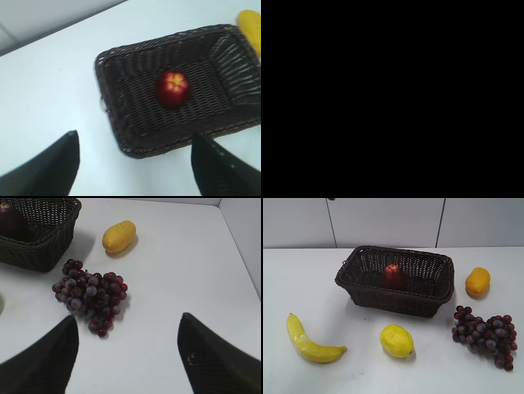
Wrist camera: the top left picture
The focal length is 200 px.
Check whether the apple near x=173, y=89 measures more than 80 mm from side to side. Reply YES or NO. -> NO
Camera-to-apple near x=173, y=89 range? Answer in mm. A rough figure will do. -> Depth: 399 mm.
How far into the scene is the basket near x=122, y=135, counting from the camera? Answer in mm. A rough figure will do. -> The camera is 323 mm from the basket near x=122, y=135.
